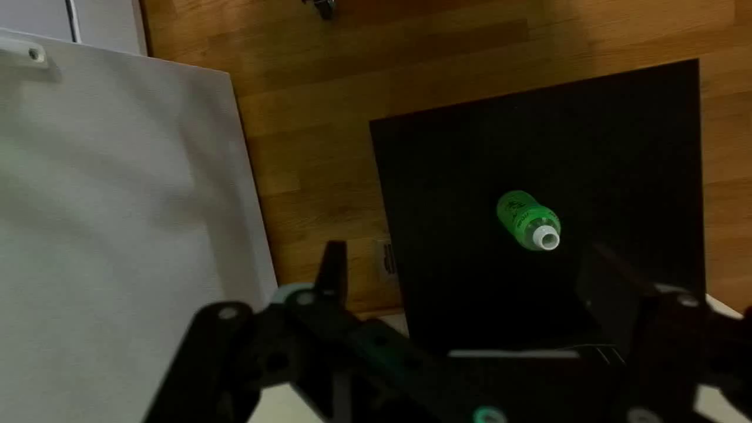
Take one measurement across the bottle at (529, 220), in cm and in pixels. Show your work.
Real span ≈ 6.2 cm
Edge pixels: (516, 240), (541, 204)
Span in pixels = sqrt((541 - 516)^2 + (240 - 204)^2) = 44 px
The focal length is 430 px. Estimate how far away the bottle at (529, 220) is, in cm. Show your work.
Depth = focal length * real span / span in pixels = 430 * 6.2 / 44 = 60.6 cm
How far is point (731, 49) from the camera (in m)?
1.075
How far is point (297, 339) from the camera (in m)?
0.111
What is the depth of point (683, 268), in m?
0.777
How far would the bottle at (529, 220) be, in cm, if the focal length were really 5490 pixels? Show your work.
Depth = focal length * real span / span in pixels = 5490 * 6.2 / 44 = 773.6 cm
